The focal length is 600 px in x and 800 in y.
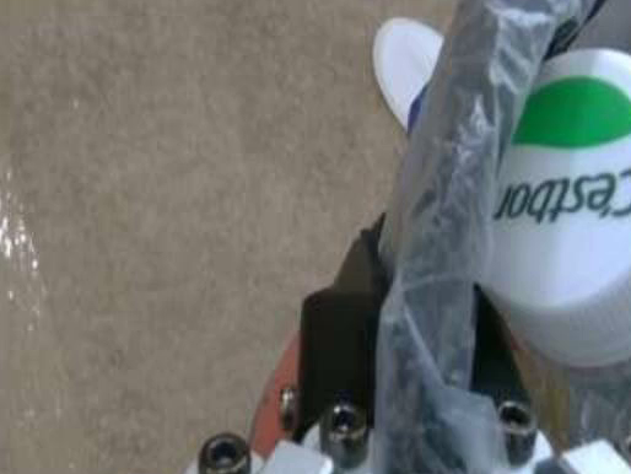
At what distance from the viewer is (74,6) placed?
54.0 centimetres

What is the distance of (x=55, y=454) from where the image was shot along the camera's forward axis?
378 mm

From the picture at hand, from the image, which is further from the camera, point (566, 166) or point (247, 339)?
point (247, 339)

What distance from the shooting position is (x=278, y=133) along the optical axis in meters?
0.53

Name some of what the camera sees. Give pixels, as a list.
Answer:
- plastic bottle (604, 208)

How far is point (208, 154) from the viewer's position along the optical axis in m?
0.51

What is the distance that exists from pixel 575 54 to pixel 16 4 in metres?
0.52

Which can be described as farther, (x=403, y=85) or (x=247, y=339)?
(x=403, y=85)

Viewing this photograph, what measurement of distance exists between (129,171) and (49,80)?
93 millimetres

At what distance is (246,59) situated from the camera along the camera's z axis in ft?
1.85

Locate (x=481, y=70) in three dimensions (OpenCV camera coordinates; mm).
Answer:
(30, -22, 107)

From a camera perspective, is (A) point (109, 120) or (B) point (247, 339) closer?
(B) point (247, 339)

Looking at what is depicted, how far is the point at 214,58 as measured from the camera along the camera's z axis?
21.79 inches

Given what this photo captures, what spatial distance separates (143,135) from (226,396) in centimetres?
18.4

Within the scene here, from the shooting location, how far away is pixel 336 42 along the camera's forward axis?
23.69 inches

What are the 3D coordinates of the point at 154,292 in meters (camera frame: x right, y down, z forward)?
(-0.118, 0.031, 0.441)

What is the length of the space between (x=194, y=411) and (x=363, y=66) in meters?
0.31

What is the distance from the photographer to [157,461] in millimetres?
392
